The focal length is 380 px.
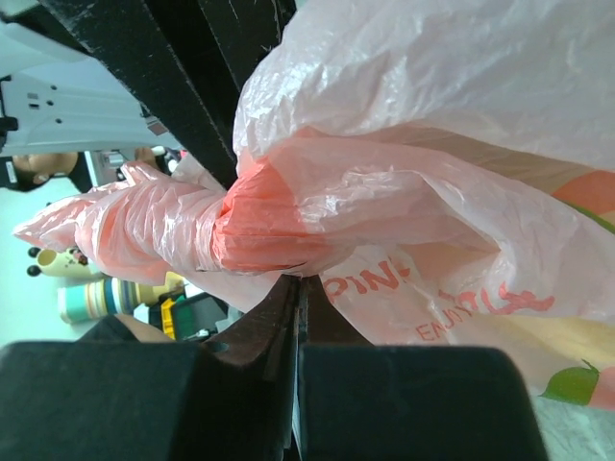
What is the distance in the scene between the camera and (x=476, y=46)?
56mm

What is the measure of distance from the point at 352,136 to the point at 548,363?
126 mm

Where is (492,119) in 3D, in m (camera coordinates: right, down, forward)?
(0.029, -0.018, 0.062)

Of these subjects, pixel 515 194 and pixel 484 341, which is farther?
pixel 484 341

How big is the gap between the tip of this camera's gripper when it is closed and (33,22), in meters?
0.205

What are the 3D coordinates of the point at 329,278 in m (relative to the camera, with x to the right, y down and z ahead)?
(0.006, 0.021, 0.162)

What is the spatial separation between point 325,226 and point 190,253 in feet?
0.176

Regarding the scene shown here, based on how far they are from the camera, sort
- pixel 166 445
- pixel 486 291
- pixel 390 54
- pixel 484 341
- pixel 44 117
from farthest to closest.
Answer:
pixel 44 117 → pixel 484 341 → pixel 486 291 → pixel 390 54 → pixel 166 445

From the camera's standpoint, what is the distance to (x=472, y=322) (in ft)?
0.487

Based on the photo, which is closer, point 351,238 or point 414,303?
point 351,238

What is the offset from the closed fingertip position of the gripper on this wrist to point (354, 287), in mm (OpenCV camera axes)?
(22, 7, 13)

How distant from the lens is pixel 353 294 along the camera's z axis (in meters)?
0.162

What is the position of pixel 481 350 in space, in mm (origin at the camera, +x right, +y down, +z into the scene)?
(15, 11, 34)

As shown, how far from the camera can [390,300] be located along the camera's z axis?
0.160 m

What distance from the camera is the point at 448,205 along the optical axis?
0.080 metres

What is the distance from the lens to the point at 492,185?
75mm

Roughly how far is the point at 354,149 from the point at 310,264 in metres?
0.042

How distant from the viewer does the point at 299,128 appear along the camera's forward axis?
0.076 meters

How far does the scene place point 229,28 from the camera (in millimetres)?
103

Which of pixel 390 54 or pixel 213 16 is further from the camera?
pixel 213 16

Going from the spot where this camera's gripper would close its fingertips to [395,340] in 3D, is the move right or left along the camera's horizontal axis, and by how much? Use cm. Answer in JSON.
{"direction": "right", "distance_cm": 3.9}

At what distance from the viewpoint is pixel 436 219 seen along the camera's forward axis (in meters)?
0.086

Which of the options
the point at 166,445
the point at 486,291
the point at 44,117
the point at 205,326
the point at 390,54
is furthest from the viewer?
the point at 205,326

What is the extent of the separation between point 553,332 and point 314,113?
0.415 ft

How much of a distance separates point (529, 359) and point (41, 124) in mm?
456

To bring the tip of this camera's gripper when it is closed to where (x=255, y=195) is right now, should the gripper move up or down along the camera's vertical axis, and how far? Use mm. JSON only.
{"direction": "up", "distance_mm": 26}

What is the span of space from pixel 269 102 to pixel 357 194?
26 mm
